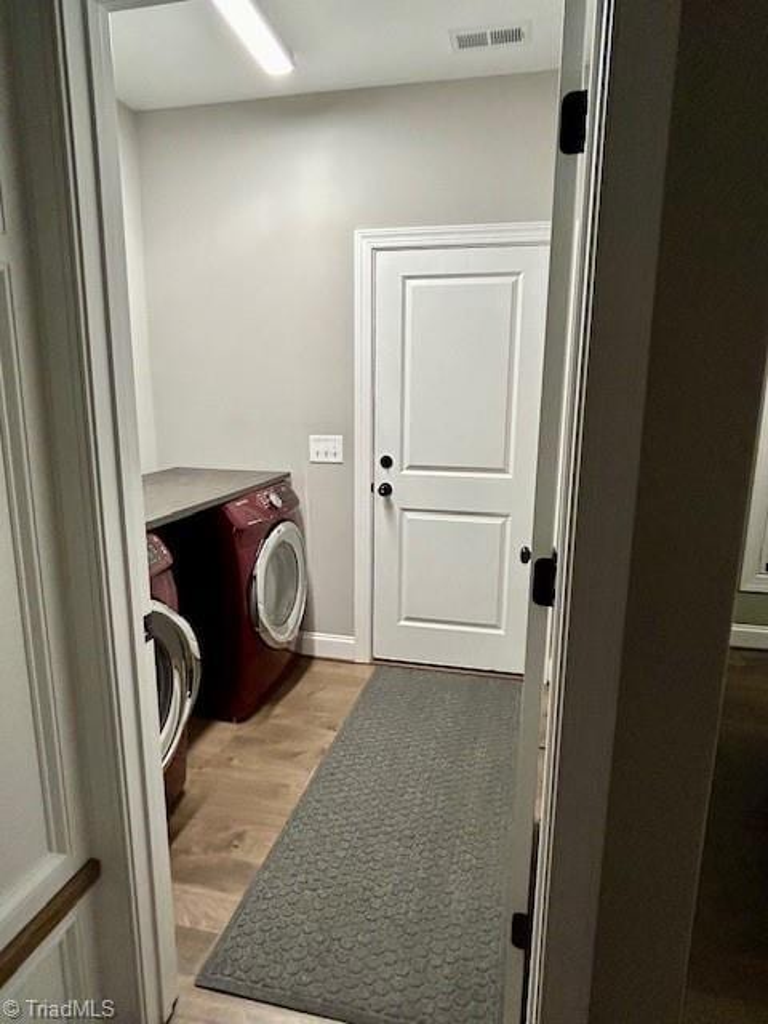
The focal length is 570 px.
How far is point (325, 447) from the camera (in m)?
2.865
